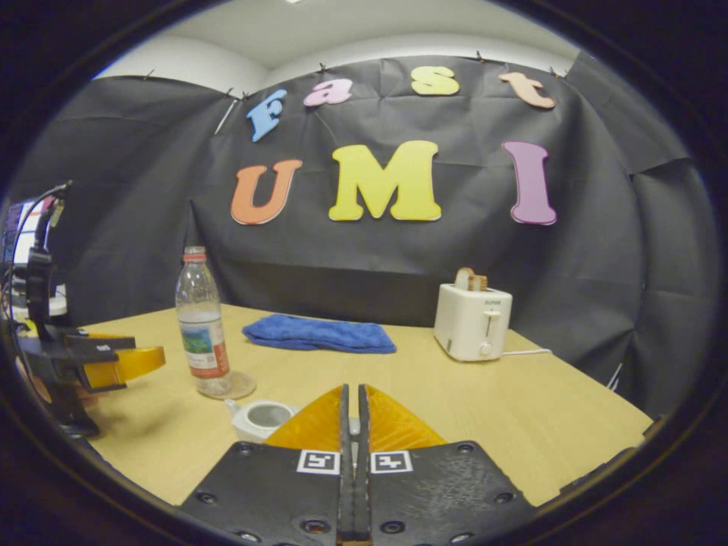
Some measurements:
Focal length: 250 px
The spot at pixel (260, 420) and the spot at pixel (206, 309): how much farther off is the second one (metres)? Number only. 0.081
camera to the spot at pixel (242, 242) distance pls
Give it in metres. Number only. 0.911
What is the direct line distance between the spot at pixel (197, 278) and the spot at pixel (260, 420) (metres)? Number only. 0.201
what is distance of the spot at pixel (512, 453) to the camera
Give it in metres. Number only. 0.167
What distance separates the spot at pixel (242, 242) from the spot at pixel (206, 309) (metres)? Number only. 0.736
